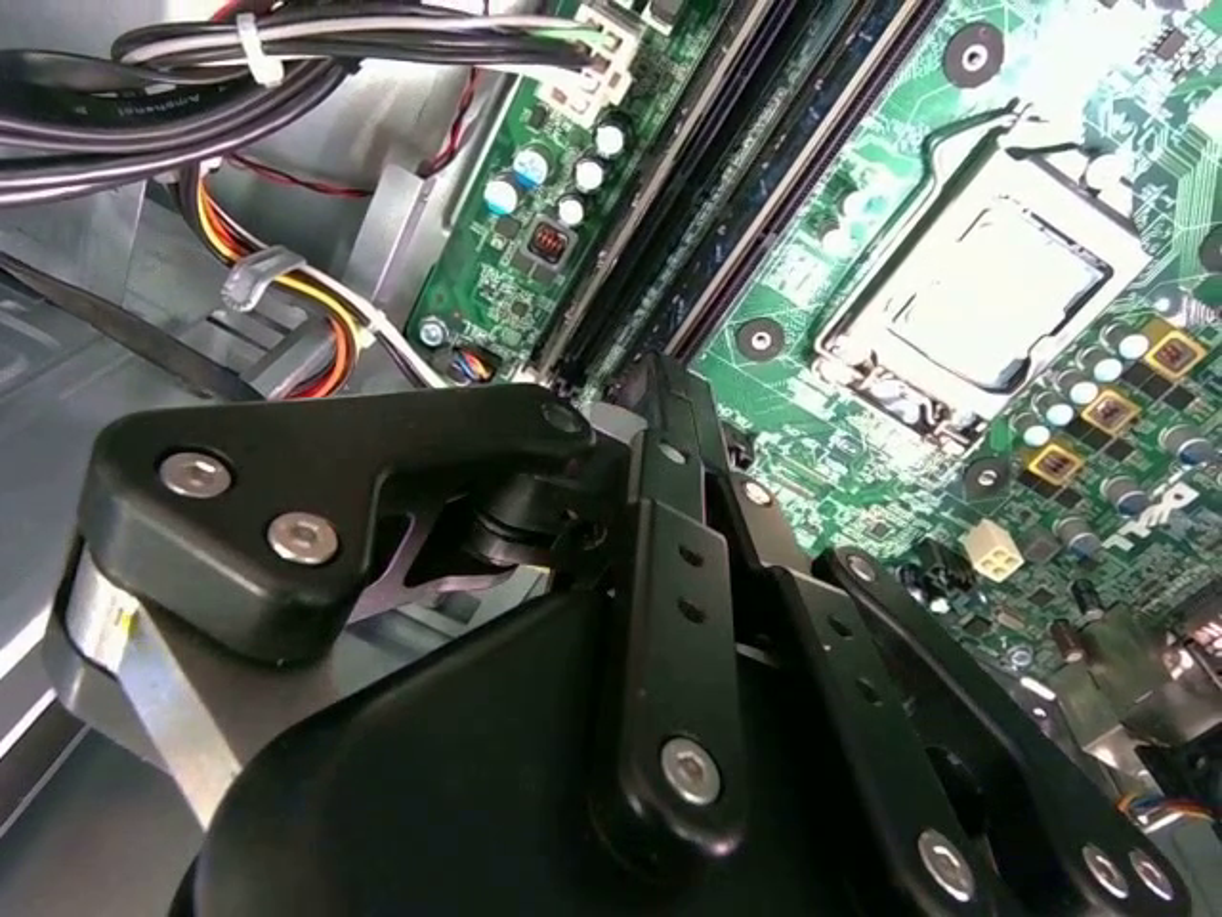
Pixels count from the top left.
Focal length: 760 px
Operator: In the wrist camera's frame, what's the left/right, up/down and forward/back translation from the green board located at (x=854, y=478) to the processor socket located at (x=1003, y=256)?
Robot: 0.021 m to the right, 0.052 m up and 0.041 m back.
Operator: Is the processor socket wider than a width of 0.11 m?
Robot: No.
